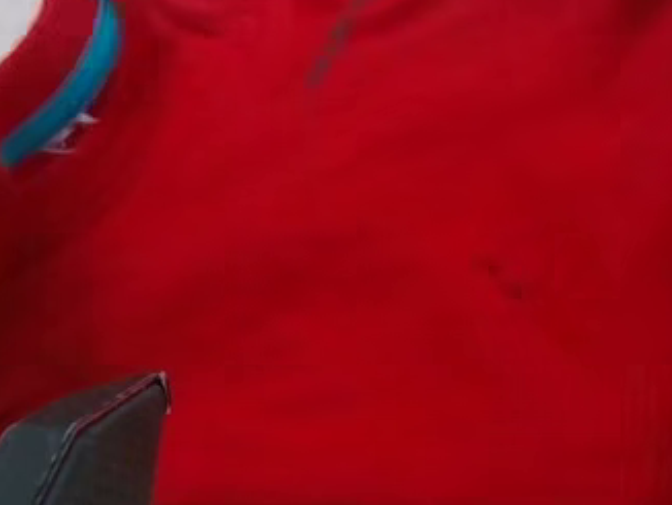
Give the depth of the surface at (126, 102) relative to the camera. 0.26m
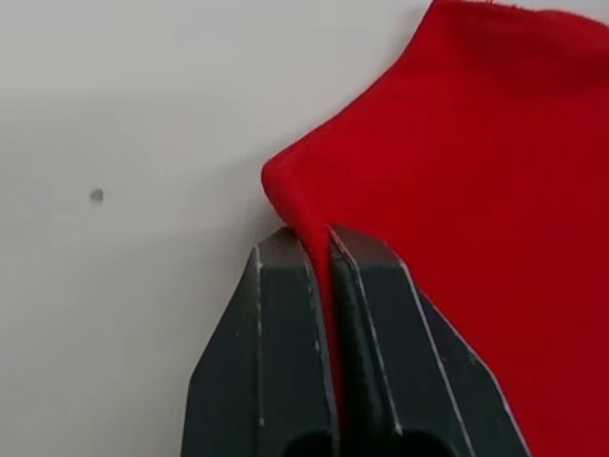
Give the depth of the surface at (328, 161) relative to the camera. 0.12m
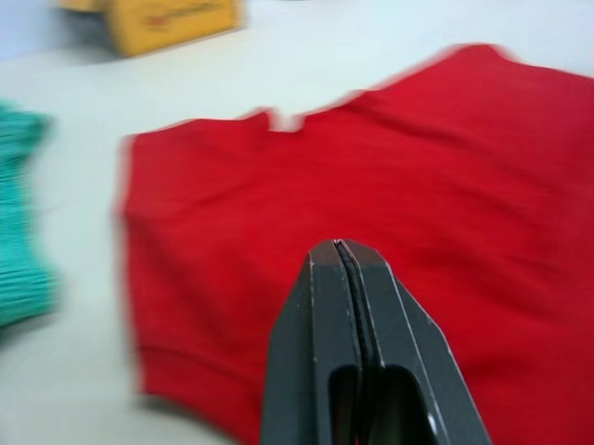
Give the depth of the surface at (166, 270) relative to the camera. 0.18m
